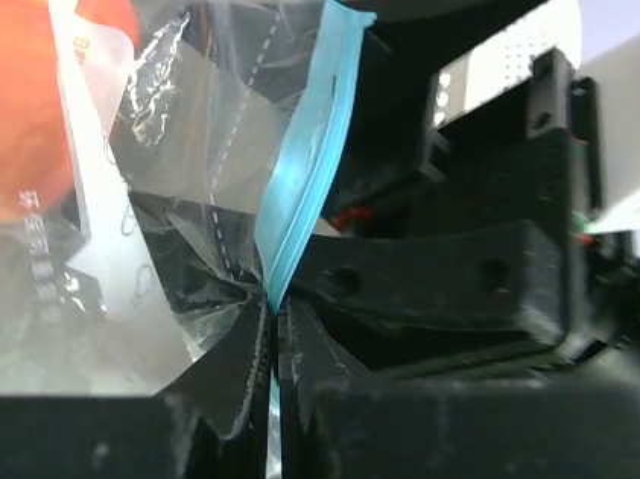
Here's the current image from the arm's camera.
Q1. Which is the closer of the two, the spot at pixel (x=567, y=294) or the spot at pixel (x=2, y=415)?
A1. The spot at pixel (x=2, y=415)

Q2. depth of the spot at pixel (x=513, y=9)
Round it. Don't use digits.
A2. Seven inches

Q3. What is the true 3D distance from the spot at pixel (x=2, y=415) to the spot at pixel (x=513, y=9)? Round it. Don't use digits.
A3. Seven inches

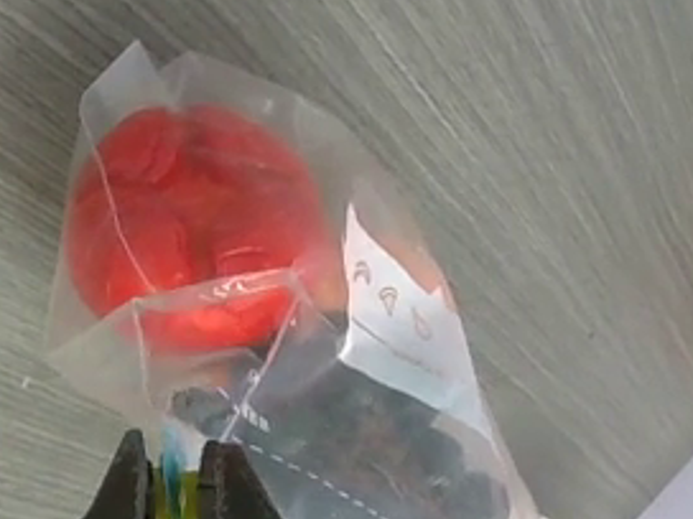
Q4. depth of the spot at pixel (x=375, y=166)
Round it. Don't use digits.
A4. Fourteen inches

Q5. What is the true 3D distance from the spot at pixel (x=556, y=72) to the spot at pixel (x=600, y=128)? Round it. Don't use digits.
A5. Two inches

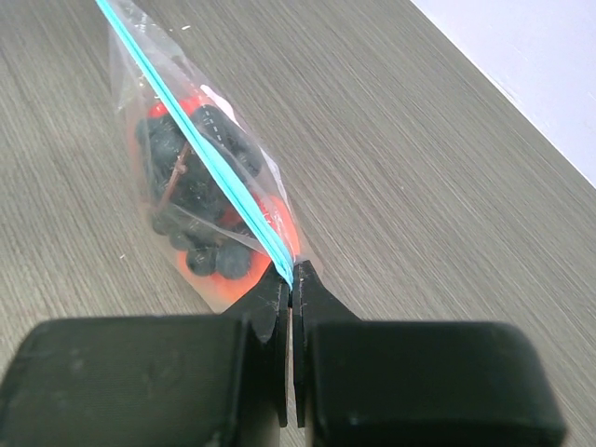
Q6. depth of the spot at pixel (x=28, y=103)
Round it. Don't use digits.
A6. Twelve inches

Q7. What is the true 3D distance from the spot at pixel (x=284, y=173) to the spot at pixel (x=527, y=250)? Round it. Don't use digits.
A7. Ten inches

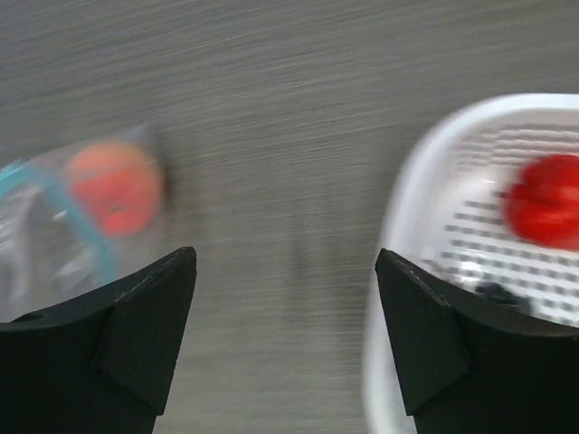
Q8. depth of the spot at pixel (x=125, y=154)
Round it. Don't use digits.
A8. Twelve inches

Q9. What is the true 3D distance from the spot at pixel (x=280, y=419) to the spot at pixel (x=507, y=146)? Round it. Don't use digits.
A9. Ten inches

